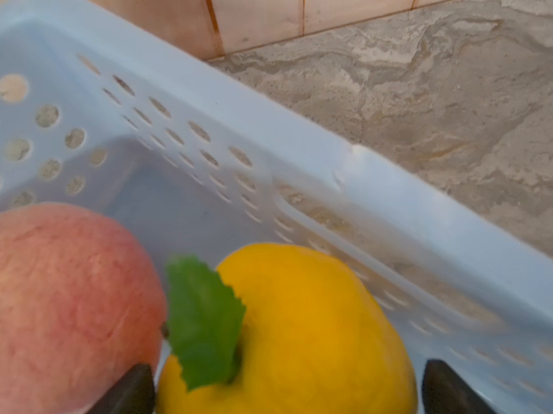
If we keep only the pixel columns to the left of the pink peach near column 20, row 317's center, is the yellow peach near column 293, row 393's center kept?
no

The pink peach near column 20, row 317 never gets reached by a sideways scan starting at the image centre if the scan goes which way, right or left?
right

